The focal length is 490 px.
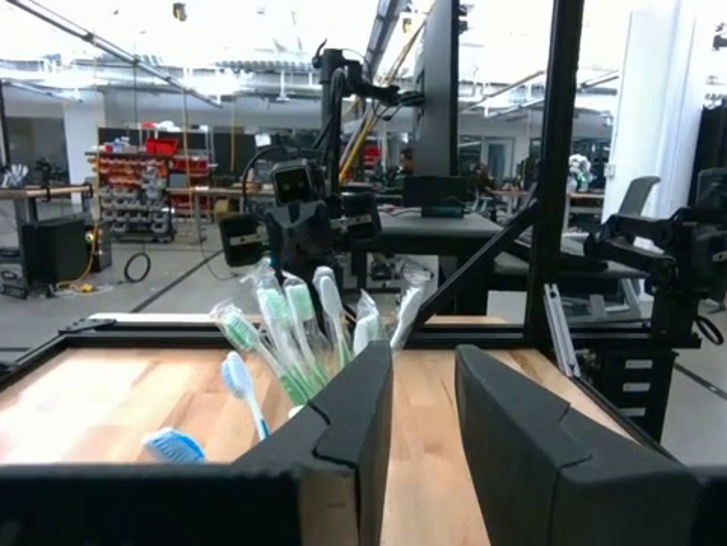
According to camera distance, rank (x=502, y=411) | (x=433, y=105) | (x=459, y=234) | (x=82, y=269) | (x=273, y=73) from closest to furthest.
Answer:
(x=502, y=411) < (x=459, y=234) < (x=433, y=105) < (x=82, y=269) < (x=273, y=73)

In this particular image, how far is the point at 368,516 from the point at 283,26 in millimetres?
4903

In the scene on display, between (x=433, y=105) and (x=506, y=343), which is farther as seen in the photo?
(x=433, y=105)

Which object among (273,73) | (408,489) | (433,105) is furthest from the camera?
(273,73)

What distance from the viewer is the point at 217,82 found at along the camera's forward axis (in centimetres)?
456.0

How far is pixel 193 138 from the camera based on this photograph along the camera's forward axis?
4.572 meters

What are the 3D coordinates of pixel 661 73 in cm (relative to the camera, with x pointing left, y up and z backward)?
(-175.5, 117.4, -281.6)

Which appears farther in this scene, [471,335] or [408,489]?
[471,335]

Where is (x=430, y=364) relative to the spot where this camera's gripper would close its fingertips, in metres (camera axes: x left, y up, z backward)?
(-0.061, -0.082, -0.435)

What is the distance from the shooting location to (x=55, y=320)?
9.622 ft

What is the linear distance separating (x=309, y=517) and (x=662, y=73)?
11.464 ft

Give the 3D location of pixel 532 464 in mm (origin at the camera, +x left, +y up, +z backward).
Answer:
(-23, -26, -65)

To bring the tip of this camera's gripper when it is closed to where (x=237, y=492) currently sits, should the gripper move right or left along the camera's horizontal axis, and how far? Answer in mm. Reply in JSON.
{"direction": "left", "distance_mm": 23}

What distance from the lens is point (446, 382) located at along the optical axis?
506 millimetres

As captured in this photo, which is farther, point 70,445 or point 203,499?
point 70,445

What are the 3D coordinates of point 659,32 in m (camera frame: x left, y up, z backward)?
(-1.726, 1.399, -2.784)

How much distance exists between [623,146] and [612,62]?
3.720 ft

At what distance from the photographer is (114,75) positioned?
452.3 cm

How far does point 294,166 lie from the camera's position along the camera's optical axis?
21.15 inches

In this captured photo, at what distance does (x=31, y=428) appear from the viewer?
0.448 metres

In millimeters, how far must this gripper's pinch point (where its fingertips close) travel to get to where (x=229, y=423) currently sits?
382

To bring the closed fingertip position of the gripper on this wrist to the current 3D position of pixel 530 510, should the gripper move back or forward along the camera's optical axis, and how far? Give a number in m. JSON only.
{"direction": "back", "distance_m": 0.043}

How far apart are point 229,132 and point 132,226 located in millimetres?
1229

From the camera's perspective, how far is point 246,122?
465.8 centimetres

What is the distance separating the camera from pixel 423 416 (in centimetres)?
44.9

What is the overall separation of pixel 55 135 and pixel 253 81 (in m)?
1.934

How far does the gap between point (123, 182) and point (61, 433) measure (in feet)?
14.612
